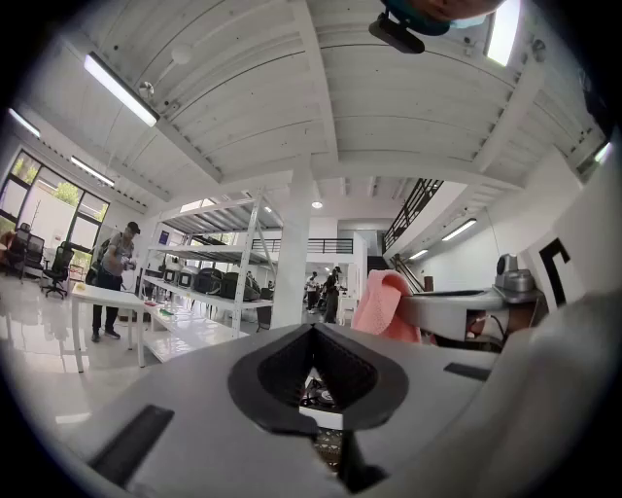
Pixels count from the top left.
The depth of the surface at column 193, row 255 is 1.54 meters.
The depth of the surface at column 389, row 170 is 1.58 meters.
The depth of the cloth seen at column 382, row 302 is 0.13 meters.
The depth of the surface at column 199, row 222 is 1.63 meters.
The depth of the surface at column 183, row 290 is 1.06 meters.
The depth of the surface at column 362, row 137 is 1.44 meters.
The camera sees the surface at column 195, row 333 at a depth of 1.12 meters.
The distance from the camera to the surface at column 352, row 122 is 1.27 meters.
